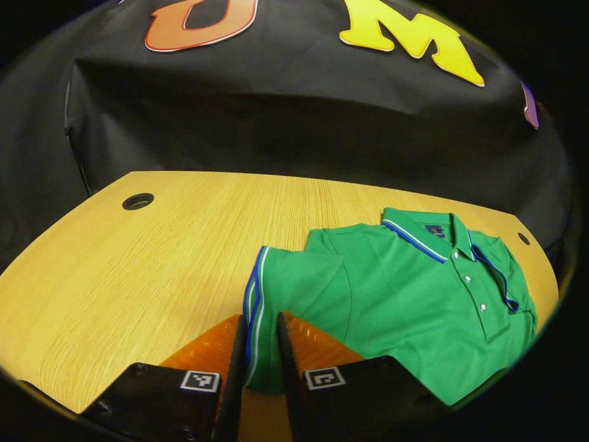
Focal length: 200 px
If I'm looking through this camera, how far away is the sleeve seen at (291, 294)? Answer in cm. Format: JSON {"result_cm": 15.4}
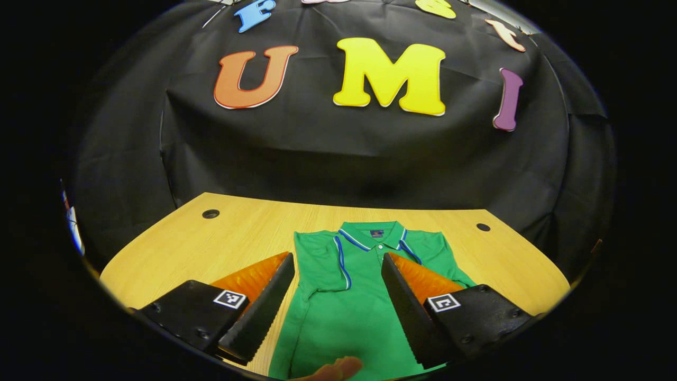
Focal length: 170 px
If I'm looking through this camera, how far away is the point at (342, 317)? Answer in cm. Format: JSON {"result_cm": 17.8}
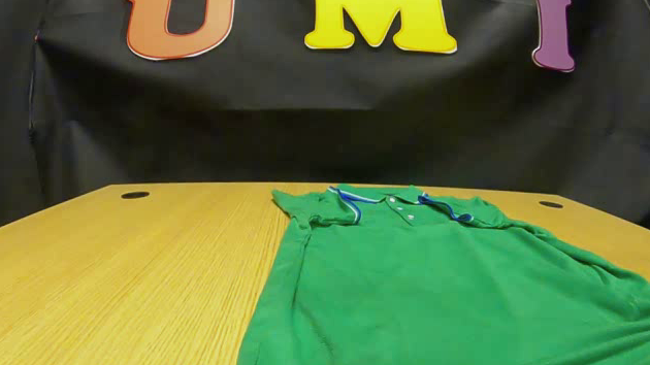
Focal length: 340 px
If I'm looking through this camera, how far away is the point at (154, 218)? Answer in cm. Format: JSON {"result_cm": 41.4}
